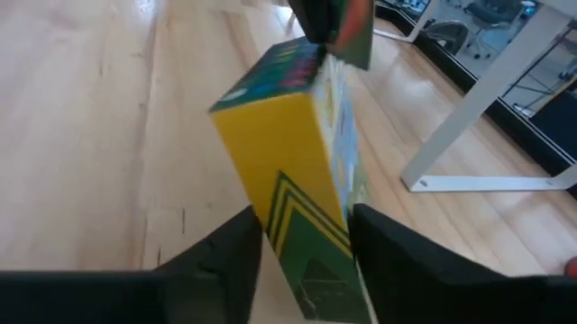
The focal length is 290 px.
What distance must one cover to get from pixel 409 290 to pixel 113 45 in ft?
0.83

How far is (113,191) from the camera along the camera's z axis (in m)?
0.14

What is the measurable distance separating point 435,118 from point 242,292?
0.30 metres

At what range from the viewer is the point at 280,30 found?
0.34 meters

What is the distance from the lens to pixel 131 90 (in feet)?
0.63

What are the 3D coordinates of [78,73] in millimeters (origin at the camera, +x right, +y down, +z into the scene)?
(-135, -59, 188)

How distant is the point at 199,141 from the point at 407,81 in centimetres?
28.7

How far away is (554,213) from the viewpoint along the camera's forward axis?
0.26m

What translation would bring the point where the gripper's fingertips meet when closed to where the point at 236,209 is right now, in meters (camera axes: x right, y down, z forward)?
(-0.037, 0.005, 0.046)

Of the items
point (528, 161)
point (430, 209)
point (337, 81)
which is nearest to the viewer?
point (337, 81)

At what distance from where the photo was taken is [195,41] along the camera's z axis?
262 millimetres

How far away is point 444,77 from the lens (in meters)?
0.41

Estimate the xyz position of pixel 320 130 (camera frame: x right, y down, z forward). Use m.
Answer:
(0.008, -0.008, 0.070)

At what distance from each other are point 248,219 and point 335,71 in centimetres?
5.7

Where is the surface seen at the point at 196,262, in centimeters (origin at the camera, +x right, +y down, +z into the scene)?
(-1.9, 2.1, 6.2)

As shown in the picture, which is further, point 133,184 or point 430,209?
point 430,209

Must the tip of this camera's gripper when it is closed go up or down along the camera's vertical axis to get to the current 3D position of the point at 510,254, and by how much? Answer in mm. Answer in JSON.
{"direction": "down", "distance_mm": 44}

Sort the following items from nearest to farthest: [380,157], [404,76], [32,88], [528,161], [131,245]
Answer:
[131,245], [32,88], [380,157], [528,161], [404,76]

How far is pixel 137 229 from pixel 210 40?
202 mm

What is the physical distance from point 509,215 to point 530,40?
0.494ft

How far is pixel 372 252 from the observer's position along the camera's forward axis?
8.8 centimetres

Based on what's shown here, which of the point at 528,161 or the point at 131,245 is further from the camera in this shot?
the point at 528,161

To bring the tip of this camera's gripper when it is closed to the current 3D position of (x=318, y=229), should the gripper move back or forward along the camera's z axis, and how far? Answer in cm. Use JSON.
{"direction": "back", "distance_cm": 2.3}

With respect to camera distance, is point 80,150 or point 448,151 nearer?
point 80,150

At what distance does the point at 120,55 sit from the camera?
214mm

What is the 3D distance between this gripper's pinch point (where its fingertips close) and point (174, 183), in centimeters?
8.3

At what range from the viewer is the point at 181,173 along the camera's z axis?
0.16 meters
